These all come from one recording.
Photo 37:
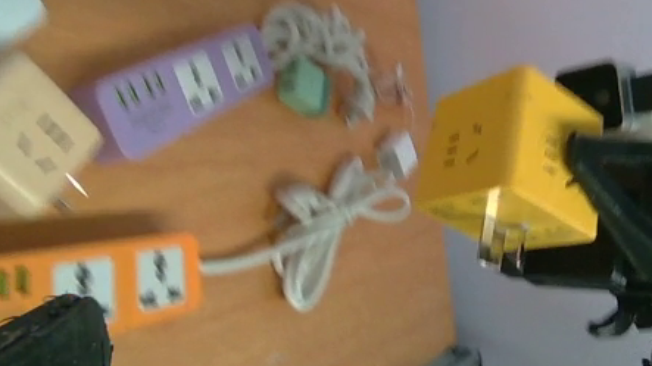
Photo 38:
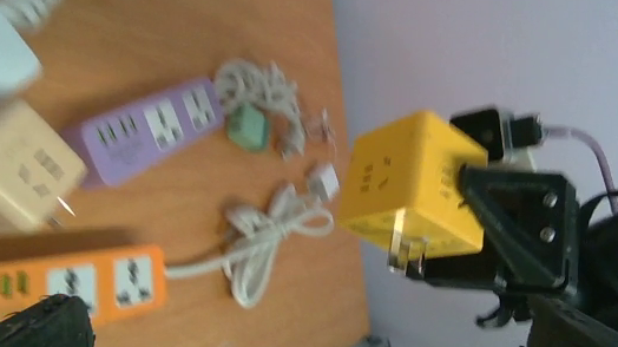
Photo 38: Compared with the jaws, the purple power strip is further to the left in the image.
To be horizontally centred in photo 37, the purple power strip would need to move right.
